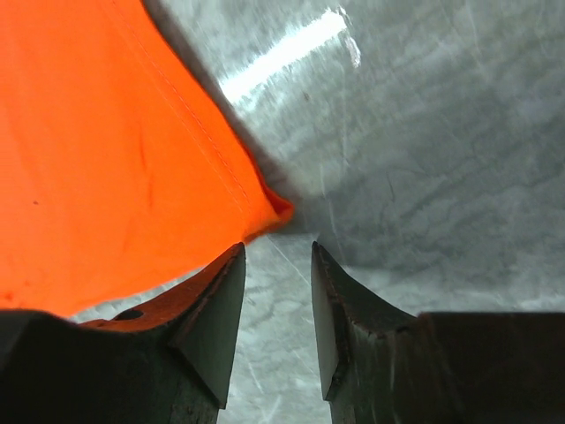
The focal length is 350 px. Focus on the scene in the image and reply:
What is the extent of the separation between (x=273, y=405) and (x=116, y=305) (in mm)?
134

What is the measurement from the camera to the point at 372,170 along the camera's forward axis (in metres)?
0.12

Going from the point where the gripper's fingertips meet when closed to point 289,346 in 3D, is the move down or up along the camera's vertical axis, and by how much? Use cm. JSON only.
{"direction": "down", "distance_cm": 5.8}

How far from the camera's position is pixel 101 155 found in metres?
0.18

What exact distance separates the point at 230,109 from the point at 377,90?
0.06m

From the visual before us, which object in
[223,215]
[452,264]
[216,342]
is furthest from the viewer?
[223,215]

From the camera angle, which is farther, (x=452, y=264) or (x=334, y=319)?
(x=452, y=264)

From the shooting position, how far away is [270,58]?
0.382 feet

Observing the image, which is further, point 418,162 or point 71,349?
point 418,162

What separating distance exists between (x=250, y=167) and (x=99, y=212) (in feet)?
0.38

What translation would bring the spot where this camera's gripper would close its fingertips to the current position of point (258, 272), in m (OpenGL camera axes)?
(-0.010, -0.013, -0.023)

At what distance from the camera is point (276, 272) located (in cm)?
16.7

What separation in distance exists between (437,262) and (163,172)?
0.12 m

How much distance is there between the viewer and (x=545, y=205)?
104 mm

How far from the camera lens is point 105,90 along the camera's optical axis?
0.500 ft

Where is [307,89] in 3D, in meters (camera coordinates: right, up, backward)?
(0.006, 0.040, -0.116)

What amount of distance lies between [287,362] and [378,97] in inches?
6.25

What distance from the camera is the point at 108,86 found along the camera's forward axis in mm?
151

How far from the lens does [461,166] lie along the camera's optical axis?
0.11 metres

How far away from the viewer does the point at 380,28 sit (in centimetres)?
9.9

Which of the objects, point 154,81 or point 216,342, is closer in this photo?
point 216,342

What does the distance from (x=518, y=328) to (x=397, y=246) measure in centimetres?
10.2

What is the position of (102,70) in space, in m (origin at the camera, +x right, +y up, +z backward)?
(-0.080, 0.060, -0.147)

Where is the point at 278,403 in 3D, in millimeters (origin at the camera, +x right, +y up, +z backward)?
(-7, -130, -231)

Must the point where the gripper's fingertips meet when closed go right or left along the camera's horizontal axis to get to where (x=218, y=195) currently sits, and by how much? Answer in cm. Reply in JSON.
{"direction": "left", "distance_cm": 2.7}

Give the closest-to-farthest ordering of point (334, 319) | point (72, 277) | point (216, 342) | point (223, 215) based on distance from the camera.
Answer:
point (334, 319) < point (216, 342) < point (223, 215) < point (72, 277)

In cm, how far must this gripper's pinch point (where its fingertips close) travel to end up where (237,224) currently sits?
2.5
